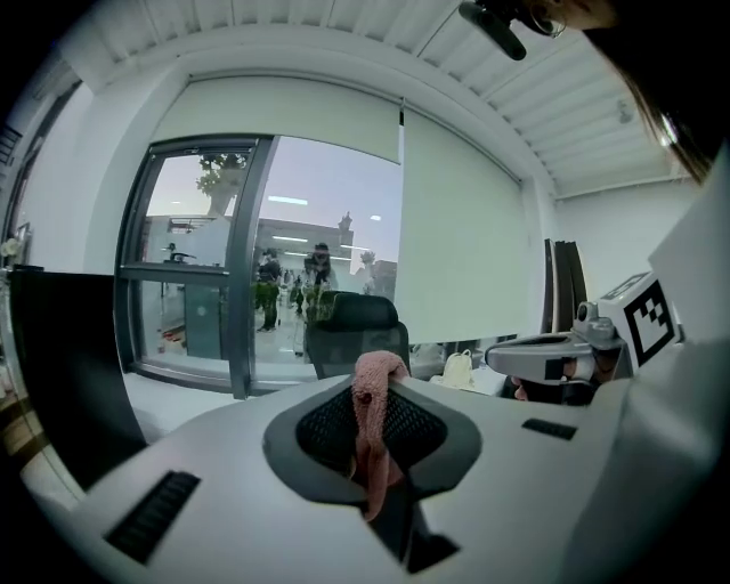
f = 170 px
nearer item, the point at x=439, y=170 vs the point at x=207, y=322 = point at x=207, y=322
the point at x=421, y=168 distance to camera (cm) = 102.9
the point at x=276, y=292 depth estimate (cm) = 89.5
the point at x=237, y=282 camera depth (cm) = 76.2
